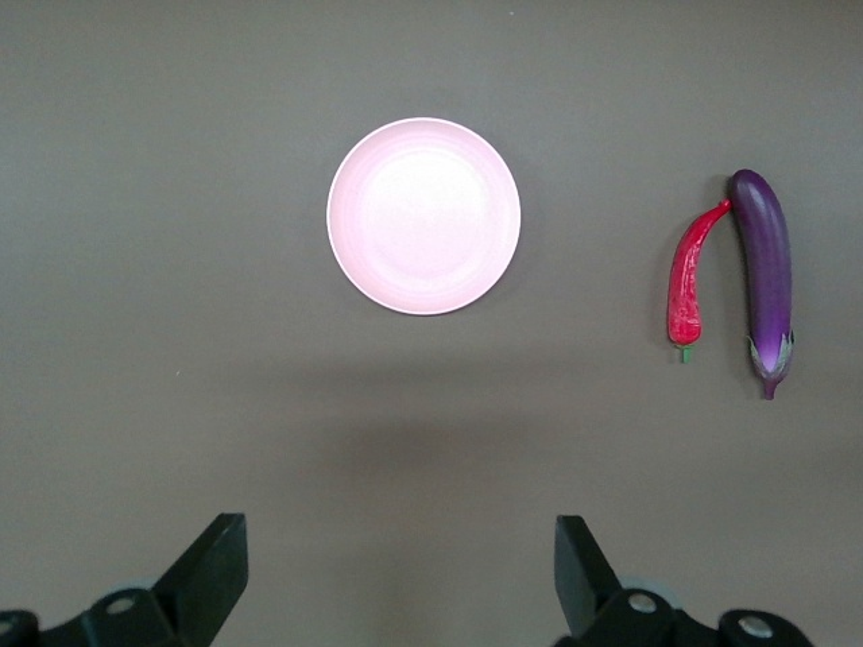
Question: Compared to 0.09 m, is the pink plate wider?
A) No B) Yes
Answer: B

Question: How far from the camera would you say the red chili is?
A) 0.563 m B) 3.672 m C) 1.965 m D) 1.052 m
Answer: A

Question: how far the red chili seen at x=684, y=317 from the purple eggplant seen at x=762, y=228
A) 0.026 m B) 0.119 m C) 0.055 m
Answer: B

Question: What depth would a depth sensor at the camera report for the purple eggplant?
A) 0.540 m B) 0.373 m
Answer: A

